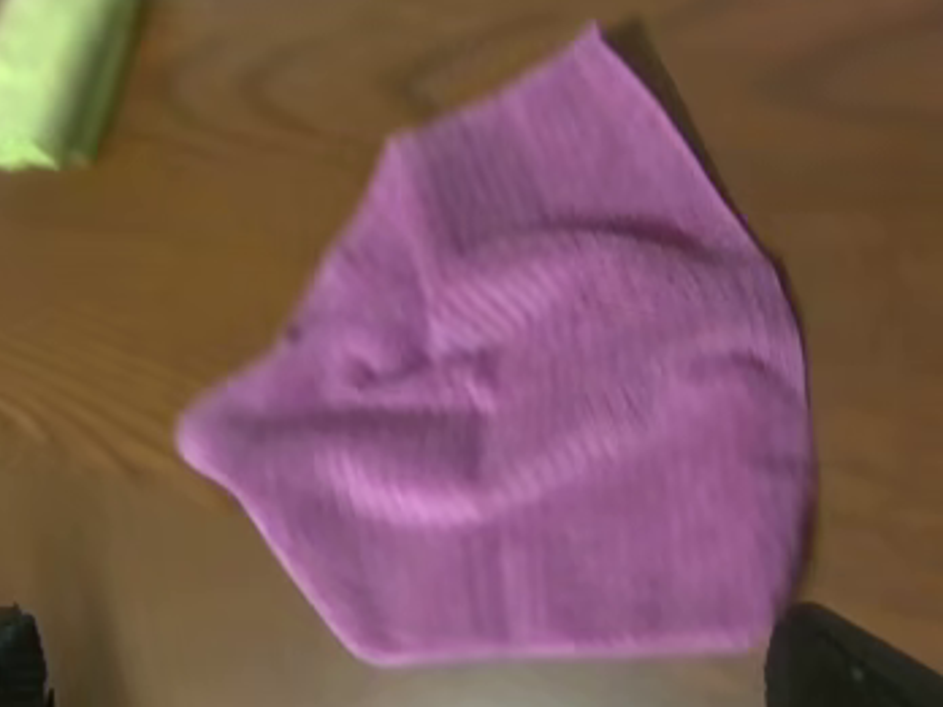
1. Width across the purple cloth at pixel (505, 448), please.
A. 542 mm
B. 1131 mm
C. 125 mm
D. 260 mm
D. 260 mm
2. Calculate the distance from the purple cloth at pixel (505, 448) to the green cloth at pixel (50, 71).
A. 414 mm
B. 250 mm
A. 414 mm
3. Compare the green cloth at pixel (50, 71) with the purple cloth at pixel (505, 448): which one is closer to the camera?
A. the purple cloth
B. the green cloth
A. the purple cloth
